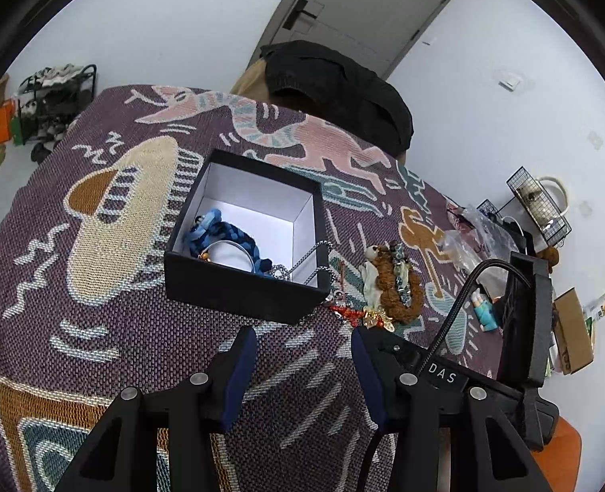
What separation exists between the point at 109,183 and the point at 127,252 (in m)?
0.091

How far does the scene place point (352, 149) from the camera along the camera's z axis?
42.9 cm

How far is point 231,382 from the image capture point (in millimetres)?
74

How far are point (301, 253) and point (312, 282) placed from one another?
4.6 centimetres

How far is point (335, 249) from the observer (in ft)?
0.886

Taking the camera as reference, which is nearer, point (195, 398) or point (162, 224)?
point (195, 398)

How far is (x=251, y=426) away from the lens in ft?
0.425

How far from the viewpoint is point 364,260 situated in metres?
0.285

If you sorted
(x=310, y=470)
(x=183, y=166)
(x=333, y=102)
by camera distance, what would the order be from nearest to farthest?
(x=310, y=470)
(x=183, y=166)
(x=333, y=102)

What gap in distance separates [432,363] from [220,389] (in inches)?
4.52

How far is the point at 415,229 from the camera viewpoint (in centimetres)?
39.8

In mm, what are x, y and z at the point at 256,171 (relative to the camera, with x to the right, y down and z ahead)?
(-40, -67, 210)

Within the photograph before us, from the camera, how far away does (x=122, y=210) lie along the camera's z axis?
177 millimetres

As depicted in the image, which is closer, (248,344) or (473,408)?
(473,408)

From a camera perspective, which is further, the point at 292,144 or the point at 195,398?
the point at 292,144

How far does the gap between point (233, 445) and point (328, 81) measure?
67.6cm

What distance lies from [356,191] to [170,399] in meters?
0.363

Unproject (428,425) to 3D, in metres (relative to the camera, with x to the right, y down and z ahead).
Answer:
(0.036, 0.049, 0.048)

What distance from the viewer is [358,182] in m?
0.401

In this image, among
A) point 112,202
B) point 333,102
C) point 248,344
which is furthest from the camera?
point 333,102

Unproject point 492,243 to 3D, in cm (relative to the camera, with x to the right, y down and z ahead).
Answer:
(42.3, -1.7, 43.0)

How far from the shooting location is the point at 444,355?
0.833 feet

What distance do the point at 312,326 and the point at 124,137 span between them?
0.314m
